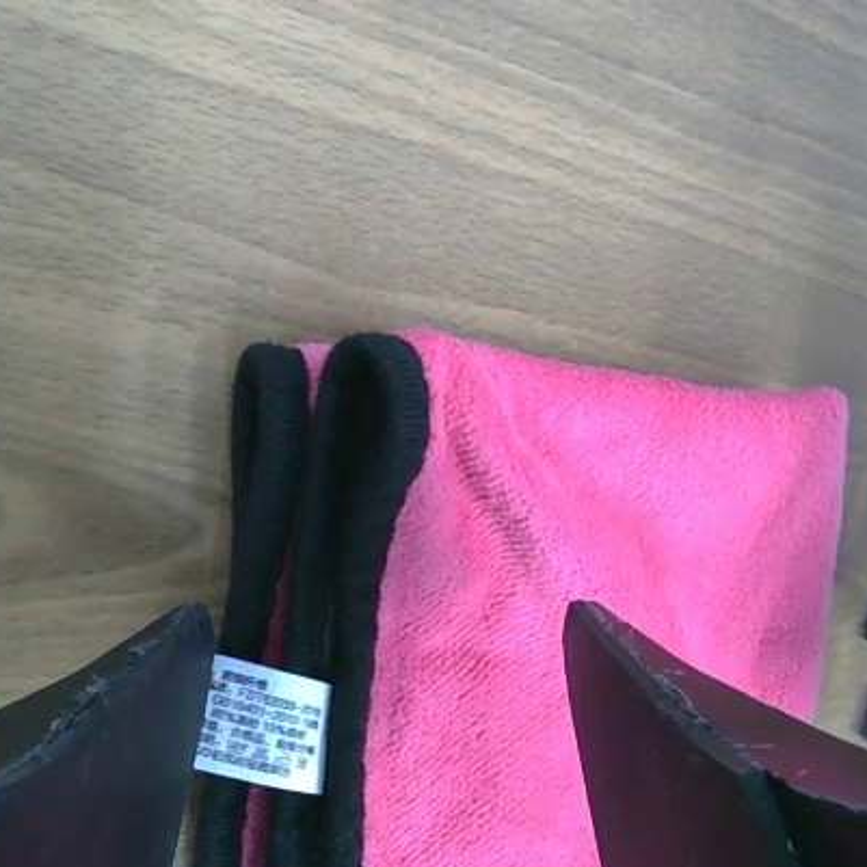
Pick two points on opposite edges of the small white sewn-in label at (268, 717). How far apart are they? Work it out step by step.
True size ≈ 2.1 cm
Edges: (257, 786), (277, 669)
Apparent size = √((277 - 257)² + (786 - 669)²) = 119 px
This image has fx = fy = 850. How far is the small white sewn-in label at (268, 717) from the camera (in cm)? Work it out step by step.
Distance from the camera = focal length × true size / apparent size = 850 × 2.1 / 119 = 15.0 cm
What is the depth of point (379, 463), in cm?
15.6
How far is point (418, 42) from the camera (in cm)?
18.4
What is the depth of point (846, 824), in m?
0.06
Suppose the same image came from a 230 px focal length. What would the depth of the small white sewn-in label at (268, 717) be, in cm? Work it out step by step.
Distance from the camera = focal length × true size / apparent size = 230 × 2.1 / 119 = 4.1 cm
